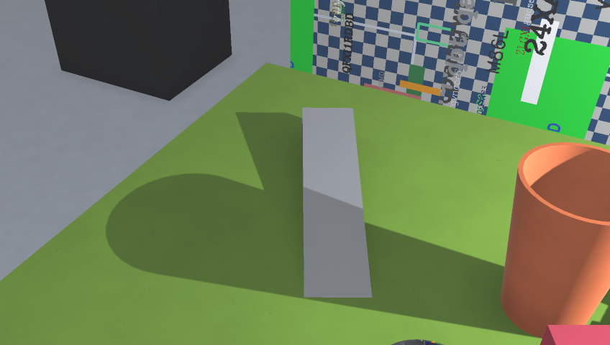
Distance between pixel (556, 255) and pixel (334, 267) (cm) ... 15.4 cm
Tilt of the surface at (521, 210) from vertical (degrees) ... 6 deg
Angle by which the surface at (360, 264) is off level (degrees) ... 8 deg
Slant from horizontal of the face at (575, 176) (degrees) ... 83 deg
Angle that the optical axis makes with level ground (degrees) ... 36 deg
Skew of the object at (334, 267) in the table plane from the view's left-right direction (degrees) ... 89 deg
